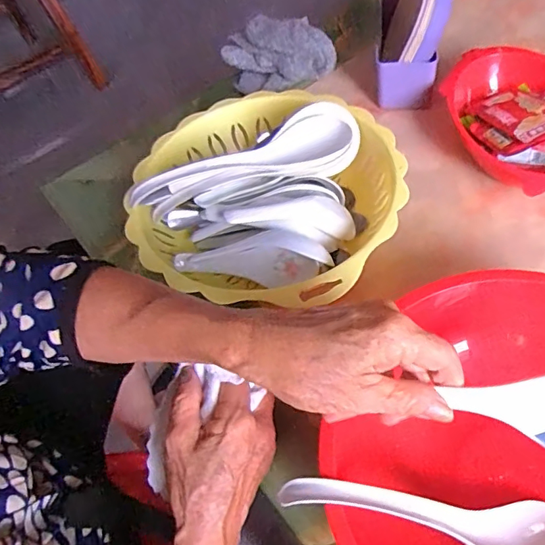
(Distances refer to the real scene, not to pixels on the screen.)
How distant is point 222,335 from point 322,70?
0.454m

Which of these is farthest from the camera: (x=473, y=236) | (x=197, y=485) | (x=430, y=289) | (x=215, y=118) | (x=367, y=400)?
(x=215, y=118)

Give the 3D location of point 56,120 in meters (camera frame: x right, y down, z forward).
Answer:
(-0.698, -0.497, 1.721)

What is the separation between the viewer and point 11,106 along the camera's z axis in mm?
1698

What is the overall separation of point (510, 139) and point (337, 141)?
175mm

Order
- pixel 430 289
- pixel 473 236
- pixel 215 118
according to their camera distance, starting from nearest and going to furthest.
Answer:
pixel 430 289 → pixel 473 236 → pixel 215 118

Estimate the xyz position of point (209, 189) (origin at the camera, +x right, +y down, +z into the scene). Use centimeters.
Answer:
(-5.5, -7.4, 45.4)

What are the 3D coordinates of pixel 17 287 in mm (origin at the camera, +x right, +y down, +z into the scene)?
(-150, 10, 309)

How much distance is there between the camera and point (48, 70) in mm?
1612

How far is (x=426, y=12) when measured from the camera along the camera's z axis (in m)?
0.488

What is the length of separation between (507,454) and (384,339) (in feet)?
0.597

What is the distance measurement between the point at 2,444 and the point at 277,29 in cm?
52.1

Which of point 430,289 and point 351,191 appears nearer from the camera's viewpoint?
point 430,289

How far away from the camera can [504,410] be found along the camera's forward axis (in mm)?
271

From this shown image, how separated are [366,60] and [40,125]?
1.433 m

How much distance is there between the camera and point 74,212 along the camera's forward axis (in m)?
0.600

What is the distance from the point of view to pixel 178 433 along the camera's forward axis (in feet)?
1.079

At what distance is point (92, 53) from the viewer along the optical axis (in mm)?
1581

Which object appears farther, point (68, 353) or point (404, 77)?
point (404, 77)

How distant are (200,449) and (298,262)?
0.604 feet

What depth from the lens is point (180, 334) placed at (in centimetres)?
26.9

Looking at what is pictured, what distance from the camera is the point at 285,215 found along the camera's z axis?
427 millimetres

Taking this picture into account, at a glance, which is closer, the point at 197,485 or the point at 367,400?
the point at 367,400
